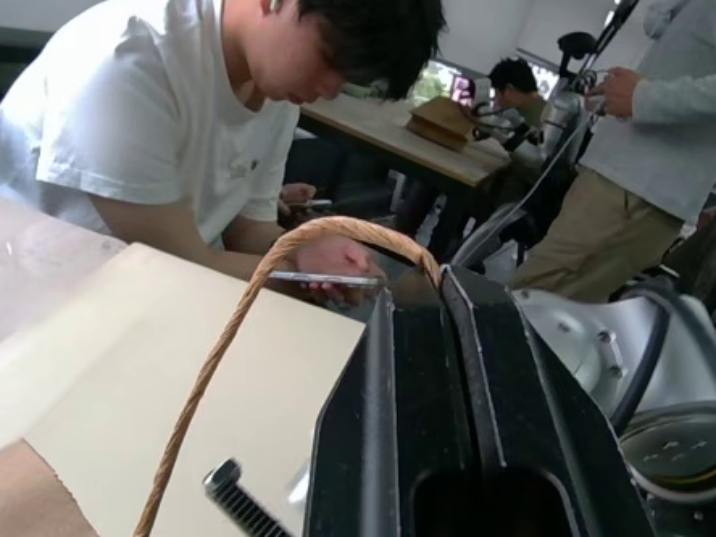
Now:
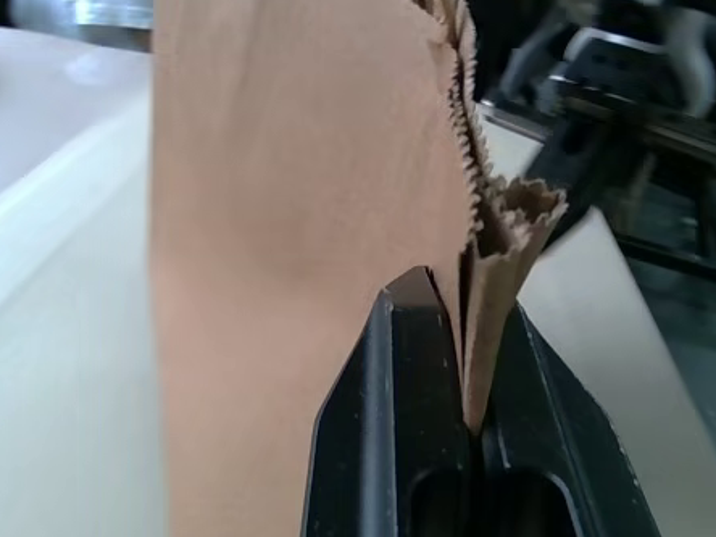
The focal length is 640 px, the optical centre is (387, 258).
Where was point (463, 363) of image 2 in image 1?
on the gripper
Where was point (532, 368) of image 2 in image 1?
on the gripper
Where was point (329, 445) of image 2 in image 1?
on the gripper
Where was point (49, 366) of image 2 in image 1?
out of view
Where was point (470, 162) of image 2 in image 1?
moved
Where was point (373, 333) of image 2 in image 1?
on the gripper
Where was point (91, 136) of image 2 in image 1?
[5, 363]
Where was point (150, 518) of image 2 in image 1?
out of view
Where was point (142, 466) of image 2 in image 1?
out of view
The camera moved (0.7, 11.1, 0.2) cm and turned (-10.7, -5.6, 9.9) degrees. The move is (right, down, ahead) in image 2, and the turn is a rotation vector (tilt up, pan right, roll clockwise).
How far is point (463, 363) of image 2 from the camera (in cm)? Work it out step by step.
In image 1: it moves with the camera, so can't triangulate
Depth ≈ 6.9 cm
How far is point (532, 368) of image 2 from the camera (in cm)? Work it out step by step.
In image 1: it moves with the camera, so can't triangulate
Depth ≈ 6.8 cm
